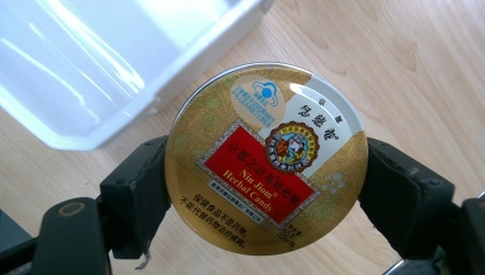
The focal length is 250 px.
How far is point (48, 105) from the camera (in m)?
0.230
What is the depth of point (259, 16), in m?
0.231
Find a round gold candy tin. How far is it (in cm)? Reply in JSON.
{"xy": [267, 152], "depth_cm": 7.1}
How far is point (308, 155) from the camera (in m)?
0.072
